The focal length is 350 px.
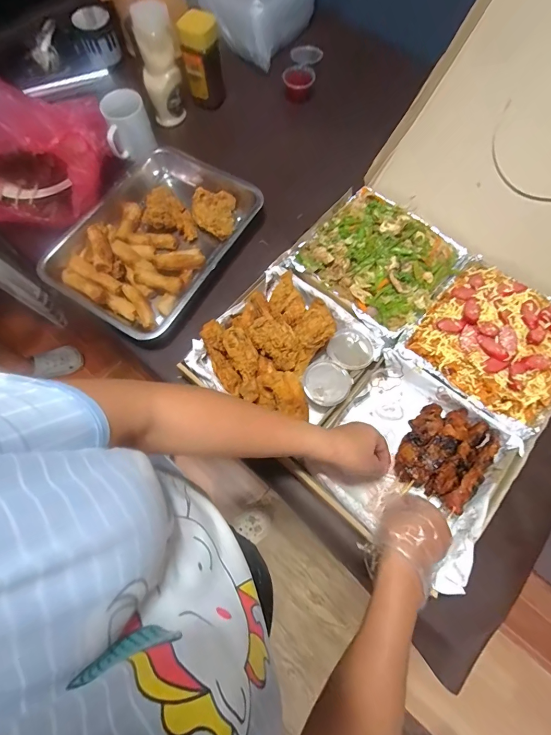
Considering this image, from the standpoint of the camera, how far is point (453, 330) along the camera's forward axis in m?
0.52

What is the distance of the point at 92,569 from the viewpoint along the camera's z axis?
0.588ft

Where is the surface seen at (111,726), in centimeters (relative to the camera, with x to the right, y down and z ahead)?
(-7.6, 16.8, 16.4)

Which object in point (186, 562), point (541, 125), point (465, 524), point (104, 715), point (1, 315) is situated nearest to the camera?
point (104, 715)

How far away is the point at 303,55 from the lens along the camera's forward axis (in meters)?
0.78

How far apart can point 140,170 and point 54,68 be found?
39.7 centimetres

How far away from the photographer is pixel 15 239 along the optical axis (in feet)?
3.54

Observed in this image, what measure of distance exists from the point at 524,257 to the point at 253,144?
2.528 feet

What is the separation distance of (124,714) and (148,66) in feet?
2.95

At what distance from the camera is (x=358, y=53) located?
923mm

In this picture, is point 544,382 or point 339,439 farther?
point 544,382

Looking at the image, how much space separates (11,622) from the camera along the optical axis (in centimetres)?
14.6

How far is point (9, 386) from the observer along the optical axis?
0.22m

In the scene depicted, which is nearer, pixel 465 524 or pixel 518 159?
pixel 465 524

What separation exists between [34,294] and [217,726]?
4.803 ft

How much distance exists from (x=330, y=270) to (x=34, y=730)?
55.3 centimetres

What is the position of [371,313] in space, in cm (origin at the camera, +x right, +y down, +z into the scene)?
(15.3, -8.5, 55.7)

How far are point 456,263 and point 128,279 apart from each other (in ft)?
1.84

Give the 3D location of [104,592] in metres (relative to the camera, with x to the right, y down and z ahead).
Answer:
(-0.089, 0.117, 0.182)

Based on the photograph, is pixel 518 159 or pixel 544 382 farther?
pixel 518 159

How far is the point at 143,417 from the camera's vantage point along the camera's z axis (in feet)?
0.98

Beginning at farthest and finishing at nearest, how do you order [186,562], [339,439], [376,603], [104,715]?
[339,439] > [376,603] > [186,562] > [104,715]

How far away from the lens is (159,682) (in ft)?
0.63
